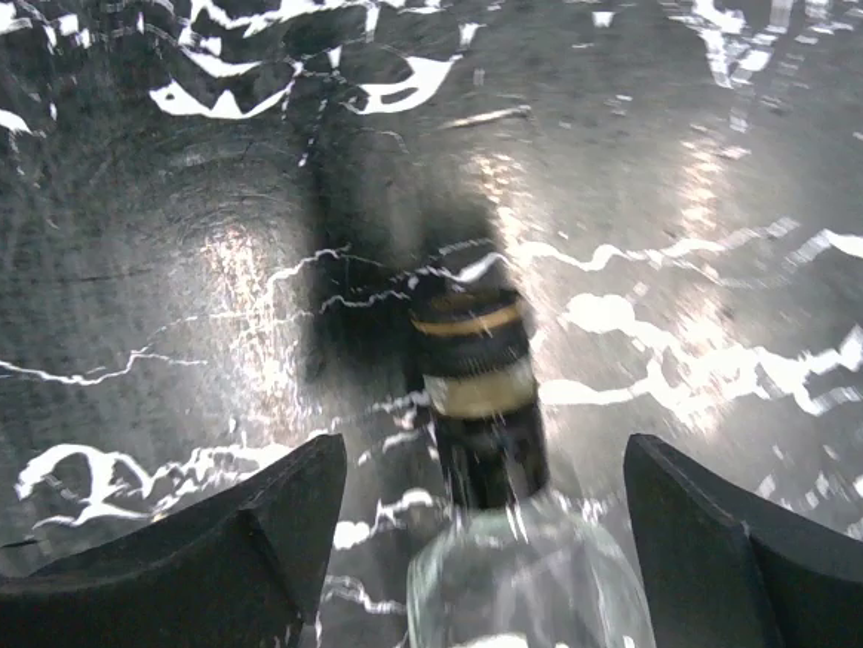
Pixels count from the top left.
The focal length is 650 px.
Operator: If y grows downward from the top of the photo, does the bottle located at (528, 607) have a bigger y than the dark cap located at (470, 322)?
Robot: yes
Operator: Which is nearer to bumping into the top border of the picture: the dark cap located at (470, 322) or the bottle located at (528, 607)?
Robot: the dark cap
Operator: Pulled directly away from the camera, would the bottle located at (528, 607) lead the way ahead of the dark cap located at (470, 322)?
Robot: yes
